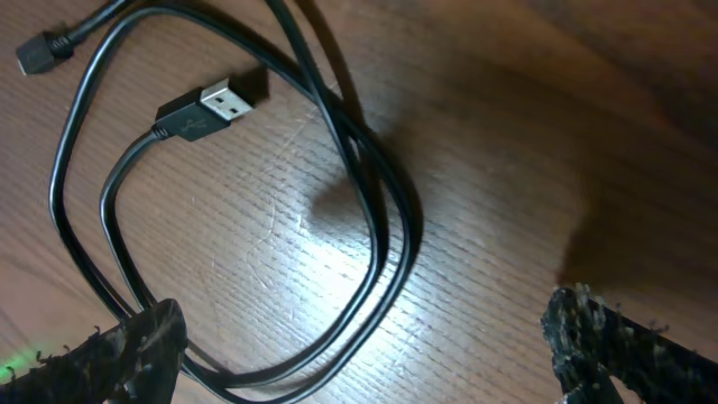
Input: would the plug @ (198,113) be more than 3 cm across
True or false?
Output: false
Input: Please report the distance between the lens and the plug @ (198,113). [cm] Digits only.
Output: 11.7
